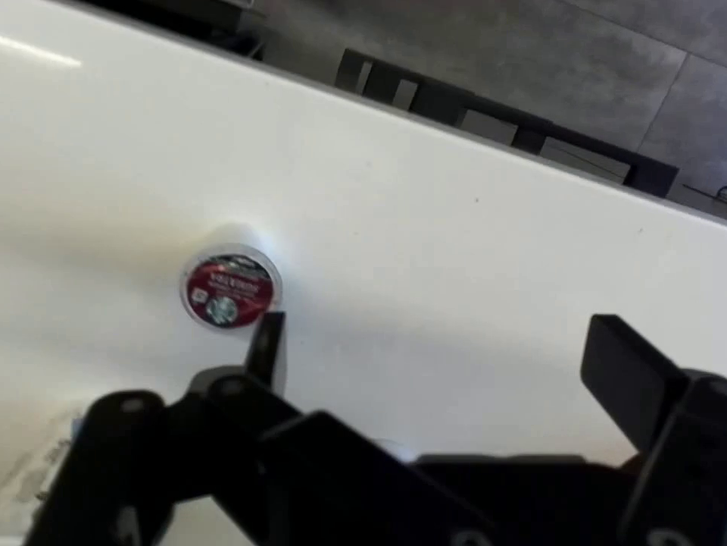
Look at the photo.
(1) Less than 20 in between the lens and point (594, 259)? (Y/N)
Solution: Y.
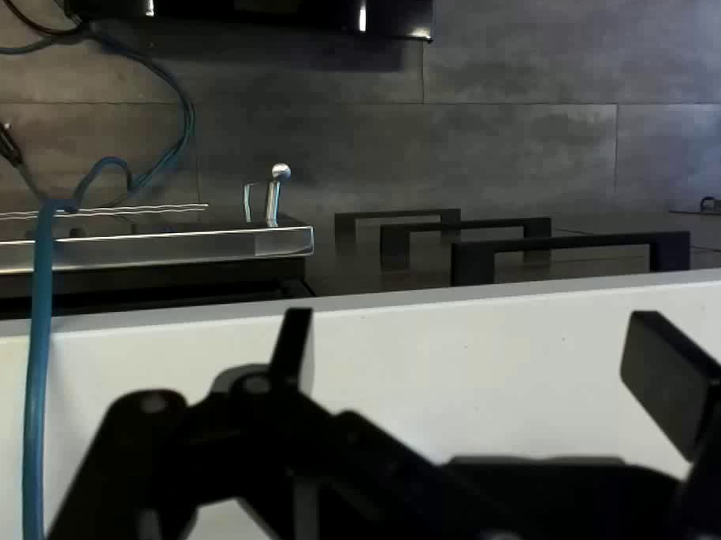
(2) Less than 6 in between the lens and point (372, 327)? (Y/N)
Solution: N.
